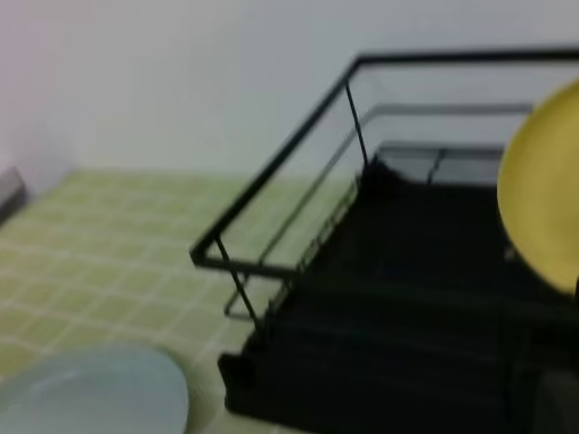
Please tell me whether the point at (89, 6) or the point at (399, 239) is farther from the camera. The point at (89, 6)
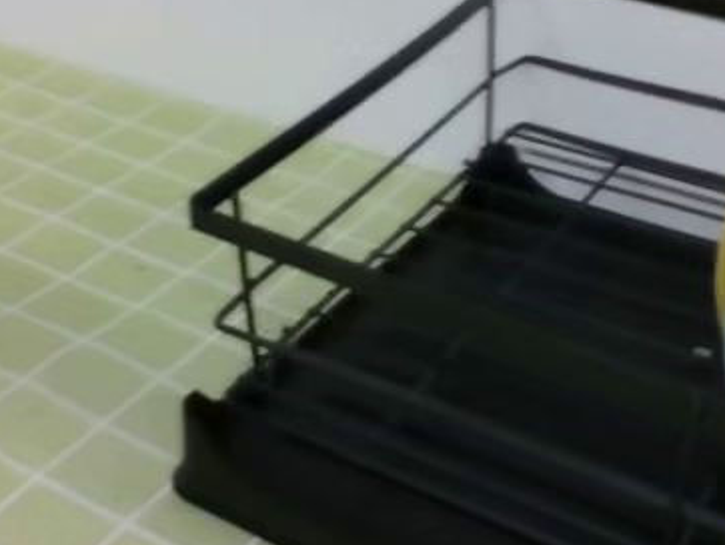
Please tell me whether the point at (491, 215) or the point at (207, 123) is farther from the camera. The point at (207, 123)
